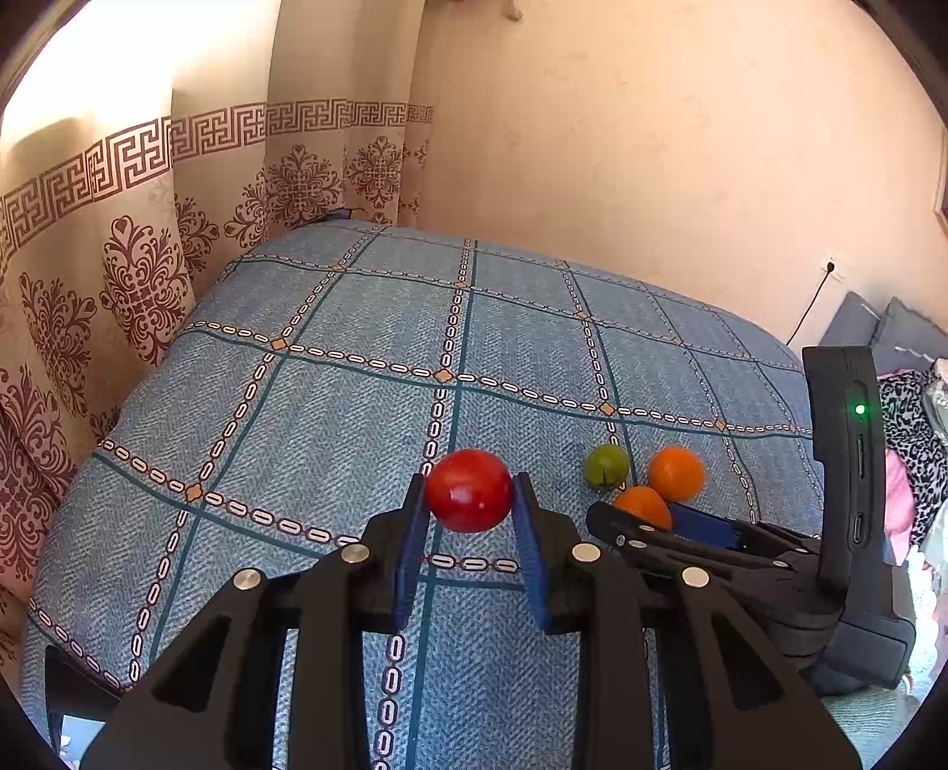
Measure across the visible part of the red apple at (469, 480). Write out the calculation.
Actual size ≈ 2.7 cm
Opposite edges: (469, 449), (469, 533)
Size in pixels = 533 - 449 = 84 px
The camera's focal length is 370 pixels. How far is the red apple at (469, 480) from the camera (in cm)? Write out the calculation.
Depth = focal length · actual size / size in pixels = 370 · 2.7 / 84 = 11.9 cm
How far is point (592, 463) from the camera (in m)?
0.207
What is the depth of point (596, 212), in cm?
94.4
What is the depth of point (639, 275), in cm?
104.9
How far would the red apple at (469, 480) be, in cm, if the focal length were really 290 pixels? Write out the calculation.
Depth = focal length · actual size / size in pixels = 290 · 2.7 / 84 = 9.3 cm
